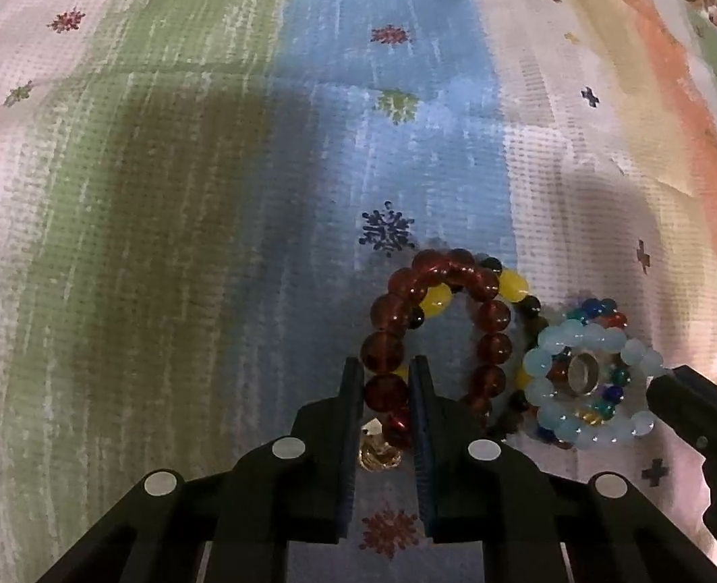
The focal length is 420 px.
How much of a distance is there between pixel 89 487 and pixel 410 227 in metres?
0.156

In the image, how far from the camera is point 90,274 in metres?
0.127

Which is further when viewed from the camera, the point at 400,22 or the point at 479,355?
the point at 400,22

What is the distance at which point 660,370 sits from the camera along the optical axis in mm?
139

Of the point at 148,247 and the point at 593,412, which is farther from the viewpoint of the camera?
the point at 593,412

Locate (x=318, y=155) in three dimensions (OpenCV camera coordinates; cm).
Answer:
(-1.6, -5.4, 15.9)

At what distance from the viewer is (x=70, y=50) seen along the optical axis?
0.470ft

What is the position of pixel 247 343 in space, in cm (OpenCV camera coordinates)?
(-3.8, 1.8, 13.8)

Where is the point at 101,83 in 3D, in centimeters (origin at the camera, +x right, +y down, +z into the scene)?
(-11.7, -9.0, 14.2)

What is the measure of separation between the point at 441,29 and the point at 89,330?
225 millimetres

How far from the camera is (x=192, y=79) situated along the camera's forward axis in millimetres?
154

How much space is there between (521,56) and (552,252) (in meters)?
0.128

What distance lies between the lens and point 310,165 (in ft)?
0.516

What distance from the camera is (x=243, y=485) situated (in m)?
0.069

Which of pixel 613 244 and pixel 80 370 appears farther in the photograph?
pixel 613 244

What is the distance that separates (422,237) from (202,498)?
0.125 m

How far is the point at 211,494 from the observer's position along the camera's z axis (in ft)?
0.241

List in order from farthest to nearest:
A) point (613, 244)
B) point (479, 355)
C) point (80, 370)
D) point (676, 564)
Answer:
point (613, 244), point (479, 355), point (80, 370), point (676, 564)

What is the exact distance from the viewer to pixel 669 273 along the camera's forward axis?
0.622 ft

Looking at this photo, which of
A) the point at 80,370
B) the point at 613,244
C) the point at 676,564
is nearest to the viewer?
the point at 676,564

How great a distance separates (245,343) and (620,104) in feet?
0.897

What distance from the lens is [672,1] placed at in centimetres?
34.3

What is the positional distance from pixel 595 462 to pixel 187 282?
0.186m
